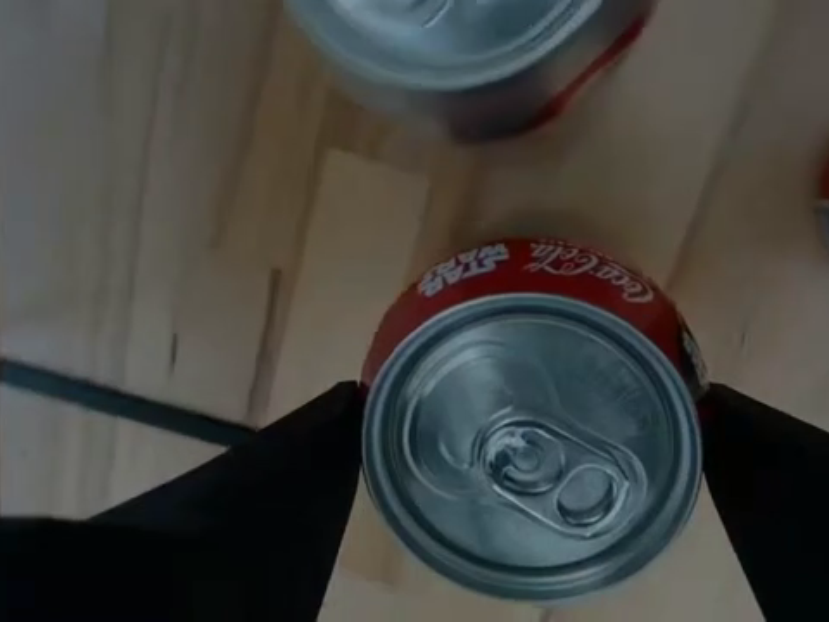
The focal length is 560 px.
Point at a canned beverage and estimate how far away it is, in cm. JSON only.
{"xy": [532, 372], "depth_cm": 8.8}
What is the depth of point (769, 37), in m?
0.176
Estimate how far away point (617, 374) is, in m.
0.088
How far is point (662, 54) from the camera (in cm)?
18.2
